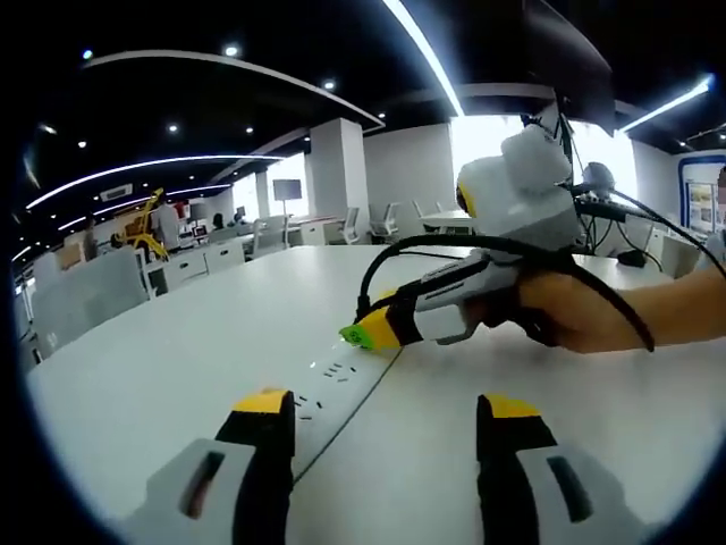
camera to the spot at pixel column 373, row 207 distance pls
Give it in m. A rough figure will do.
5.0
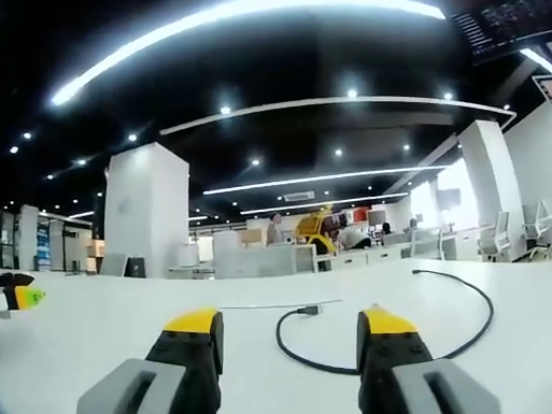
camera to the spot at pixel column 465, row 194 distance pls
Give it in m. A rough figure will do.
4.2
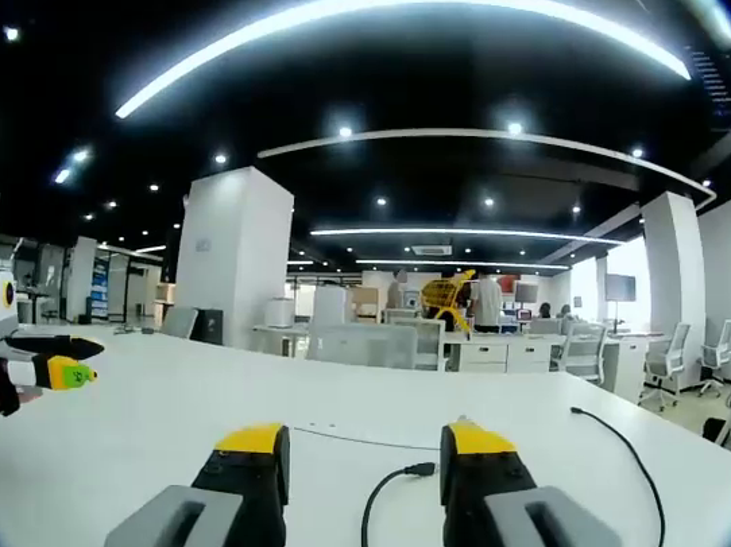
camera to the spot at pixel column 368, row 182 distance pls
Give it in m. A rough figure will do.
3.9
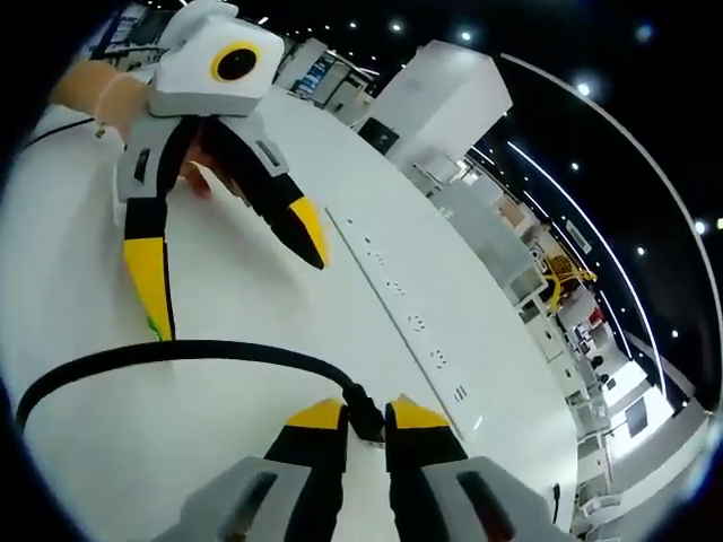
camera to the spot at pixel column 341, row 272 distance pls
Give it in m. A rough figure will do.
0.2
